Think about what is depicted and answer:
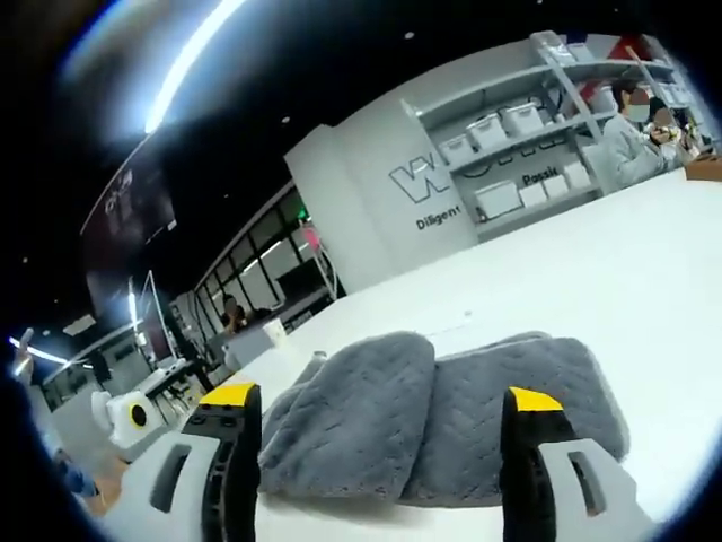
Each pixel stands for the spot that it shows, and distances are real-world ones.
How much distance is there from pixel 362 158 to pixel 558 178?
6.983 ft

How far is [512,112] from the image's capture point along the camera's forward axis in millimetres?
1323

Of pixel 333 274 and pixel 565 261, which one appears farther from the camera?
pixel 333 274

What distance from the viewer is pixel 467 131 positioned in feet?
5.127

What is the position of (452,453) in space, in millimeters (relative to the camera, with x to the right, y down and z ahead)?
(59, 128, 137)

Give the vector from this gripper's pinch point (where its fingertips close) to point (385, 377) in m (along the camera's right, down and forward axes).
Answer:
(-0.001, 0.038, 0.089)

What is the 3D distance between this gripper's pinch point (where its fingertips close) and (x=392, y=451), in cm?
7.9

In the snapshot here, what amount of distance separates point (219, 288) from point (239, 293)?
830 millimetres

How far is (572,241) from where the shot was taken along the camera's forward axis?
39.8cm

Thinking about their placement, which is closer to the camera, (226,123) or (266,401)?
(266,401)

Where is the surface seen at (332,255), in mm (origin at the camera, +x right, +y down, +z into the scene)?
(-508, -304, 2855)

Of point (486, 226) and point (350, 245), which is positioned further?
point (350, 245)

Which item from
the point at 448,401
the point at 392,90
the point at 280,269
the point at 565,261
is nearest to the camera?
the point at 448,401

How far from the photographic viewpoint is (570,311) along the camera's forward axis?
0.215m

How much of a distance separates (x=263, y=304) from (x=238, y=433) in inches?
195.34

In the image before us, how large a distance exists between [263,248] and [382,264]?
8.531 feet

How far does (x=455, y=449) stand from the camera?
13.9 cm

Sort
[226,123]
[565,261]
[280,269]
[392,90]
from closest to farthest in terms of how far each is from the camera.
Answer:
[565,261] < [226,123] < [392,90] < [280,269]

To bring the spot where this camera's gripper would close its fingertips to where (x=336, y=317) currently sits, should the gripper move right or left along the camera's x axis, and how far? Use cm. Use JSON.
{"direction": "left", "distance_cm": 14.2}

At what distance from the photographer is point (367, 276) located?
2792 mm

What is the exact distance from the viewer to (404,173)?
2.446 metres

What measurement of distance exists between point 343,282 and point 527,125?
259.8 cm

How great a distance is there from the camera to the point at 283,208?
365.9cm

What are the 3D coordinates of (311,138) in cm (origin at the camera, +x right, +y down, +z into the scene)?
(-77.6, -177.8, 252.4)

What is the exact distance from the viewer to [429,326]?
1.310 feet

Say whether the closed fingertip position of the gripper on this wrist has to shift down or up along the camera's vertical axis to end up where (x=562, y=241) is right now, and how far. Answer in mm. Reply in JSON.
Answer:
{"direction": "up", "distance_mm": 151}

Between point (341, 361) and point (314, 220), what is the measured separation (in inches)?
109.83
